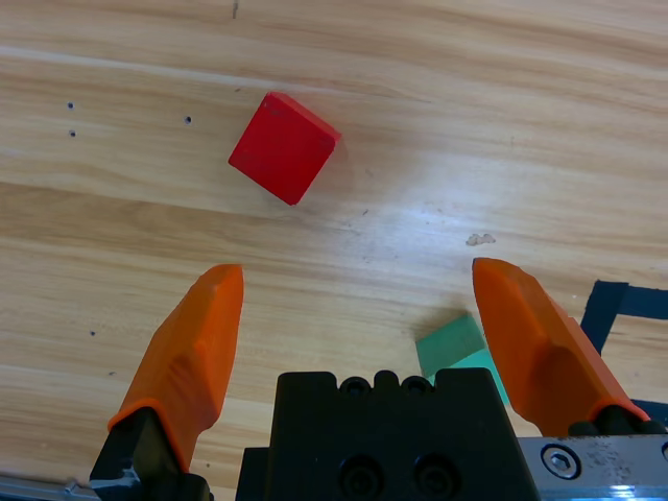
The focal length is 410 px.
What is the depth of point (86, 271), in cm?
27.1
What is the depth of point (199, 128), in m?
0.235
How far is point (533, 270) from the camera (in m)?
0.252
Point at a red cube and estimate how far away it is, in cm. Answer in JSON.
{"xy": [286, 145], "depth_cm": 19.5}
